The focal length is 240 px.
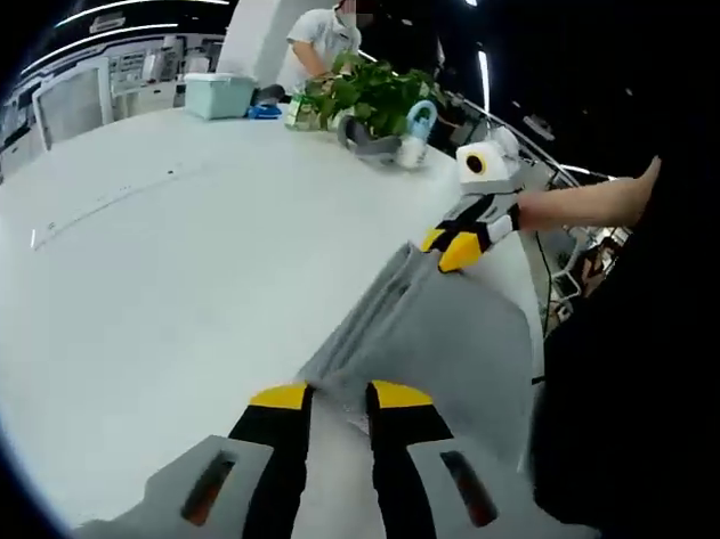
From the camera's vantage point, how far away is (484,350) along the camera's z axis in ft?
0.572

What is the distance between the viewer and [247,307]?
0.165 metres

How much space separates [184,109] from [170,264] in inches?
30.04

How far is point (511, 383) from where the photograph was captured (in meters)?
0.156

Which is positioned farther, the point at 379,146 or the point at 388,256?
the point at 379,146

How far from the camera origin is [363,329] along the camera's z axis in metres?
0.159

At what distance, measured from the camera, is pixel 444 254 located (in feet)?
0.747

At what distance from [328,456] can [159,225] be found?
9.92 inches

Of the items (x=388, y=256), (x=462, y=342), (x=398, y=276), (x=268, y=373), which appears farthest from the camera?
(x=388, y=256)

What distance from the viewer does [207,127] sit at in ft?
1.380

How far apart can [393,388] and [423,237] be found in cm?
28.3

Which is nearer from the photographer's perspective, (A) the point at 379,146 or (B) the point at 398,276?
(B) the point at 398,276

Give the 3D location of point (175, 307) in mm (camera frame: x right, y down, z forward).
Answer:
(-134, 27, 137)

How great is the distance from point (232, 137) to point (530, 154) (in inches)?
248.81

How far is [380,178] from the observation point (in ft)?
1.570

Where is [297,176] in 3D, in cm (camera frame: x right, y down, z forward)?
(-9.7, -14.7, 35.0)

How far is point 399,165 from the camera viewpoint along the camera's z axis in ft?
2.058

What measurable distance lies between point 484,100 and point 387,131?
5.536m

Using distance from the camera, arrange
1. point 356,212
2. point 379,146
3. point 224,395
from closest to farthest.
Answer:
point 224,395
point 356,212
point 379,146

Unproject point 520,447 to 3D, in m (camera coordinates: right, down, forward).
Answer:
(0.125, 0.134, 0.114)

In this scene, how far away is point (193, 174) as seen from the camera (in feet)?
0.854

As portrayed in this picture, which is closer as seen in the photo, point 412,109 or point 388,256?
point 388,256

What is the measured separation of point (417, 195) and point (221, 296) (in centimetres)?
43.0
